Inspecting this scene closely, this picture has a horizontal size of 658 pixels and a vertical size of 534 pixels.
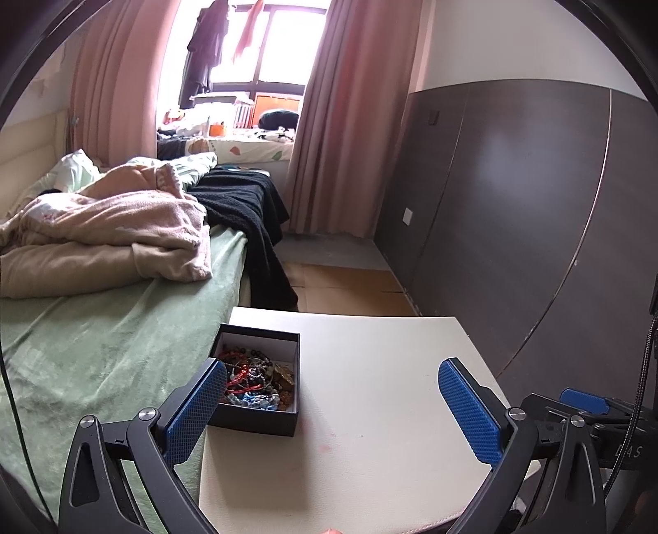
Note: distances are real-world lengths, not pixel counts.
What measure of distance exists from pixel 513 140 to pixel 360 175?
1.071 m

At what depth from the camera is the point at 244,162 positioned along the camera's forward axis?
1493 millimetres

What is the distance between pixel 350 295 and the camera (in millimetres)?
1288

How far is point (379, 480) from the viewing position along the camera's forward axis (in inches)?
8.36

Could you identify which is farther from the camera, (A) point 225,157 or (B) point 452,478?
(A) point 225,157

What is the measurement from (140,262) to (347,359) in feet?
1.331

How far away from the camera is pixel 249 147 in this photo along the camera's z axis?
1.456m

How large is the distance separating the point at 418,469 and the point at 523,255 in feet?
2.352

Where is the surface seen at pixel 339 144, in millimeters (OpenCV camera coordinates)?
(52, -892, 1435)

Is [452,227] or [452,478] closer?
[452,478]

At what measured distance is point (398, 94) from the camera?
1.251 meters

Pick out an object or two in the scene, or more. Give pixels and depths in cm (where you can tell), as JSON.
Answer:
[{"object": "white table", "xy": [370, 431], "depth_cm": 26.8}, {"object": "dark panelled wall", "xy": [514, 206], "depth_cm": 65.7}, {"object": "pink blanket", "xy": [107, 234]}, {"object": "small black open box", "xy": [263, 421], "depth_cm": 22.5}, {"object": "black throw", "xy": [247, 206]}, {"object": "green sheet", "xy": [95, 349]}]

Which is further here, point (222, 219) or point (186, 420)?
point (222, 219)

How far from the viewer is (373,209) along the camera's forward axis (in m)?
1.714

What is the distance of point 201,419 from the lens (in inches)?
3.12

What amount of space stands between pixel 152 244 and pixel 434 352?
1.862ft

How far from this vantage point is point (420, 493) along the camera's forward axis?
19.7 centimetres

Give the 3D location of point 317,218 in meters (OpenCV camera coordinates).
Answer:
(-0.095, -0.455, 1.686)
